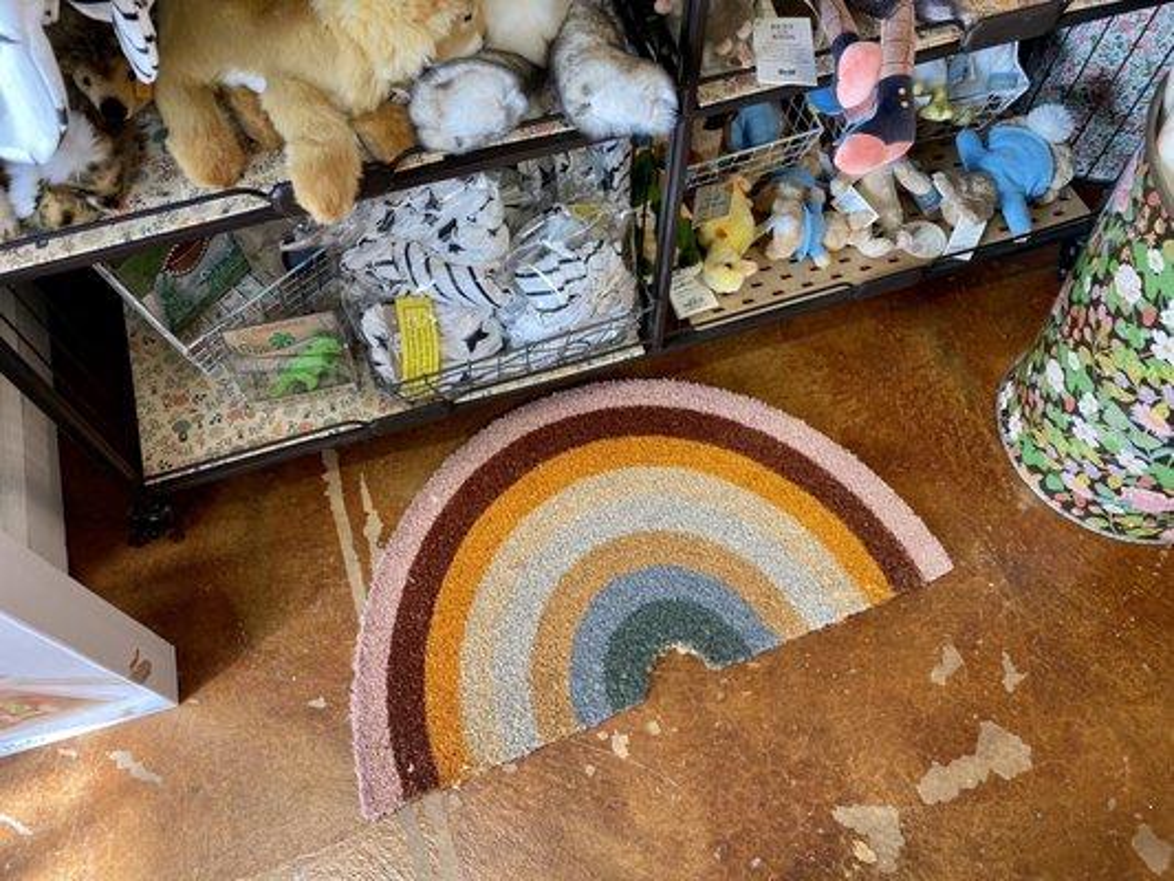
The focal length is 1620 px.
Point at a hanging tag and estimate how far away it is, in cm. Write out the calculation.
Location: (417, 338)
Endpoints: (415, 298), (419, 377)
Apparent span = √((419 - 415)² + (377 - 298)²) = 79 px
Physical span ≈ 10.7 cm
Distance from the camera = focal length · physical span / apparent span = 1620 · 10.7 / 79 = 219.4 cm
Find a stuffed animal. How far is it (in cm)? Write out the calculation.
Location: (1023, 161)
Endpoints: (998, 205), (1056, 104)
Apparent span = √((1056 - 998)² + (205 - 104)²) = 116 px
Physical span ≈ 16.8 cm
Distance from the camera = focal length · physical span / apparent span = 1620 · 16.8 / 116 = 234.6 cm
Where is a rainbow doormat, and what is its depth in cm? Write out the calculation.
Location: (609, 571)
Endpoints: (357, 677), (860, 465)
Apparent span = √((860 - 357)² + (677 - 465)²) = 546 px
Physical span ≈ 76.4 cm
Distance from the camera = focal length · physical span / apparent span = 1620 · 76.4 / 546 = 226.7 cm
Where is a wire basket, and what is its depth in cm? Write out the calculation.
Location: (525, 360)
Endpoints: (390, 393), (639, 327)
Apparent span = √((639 - 390)² + (393 - 327)²) = 258 px
Physical span ≈ 36.0 cm
Distance from the camera = focal length · physical span / apparent span = 1620 · 36.0 / 258 = 226.0 cm
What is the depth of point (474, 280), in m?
2.142
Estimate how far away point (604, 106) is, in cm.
181.7
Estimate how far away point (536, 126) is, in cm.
186.3
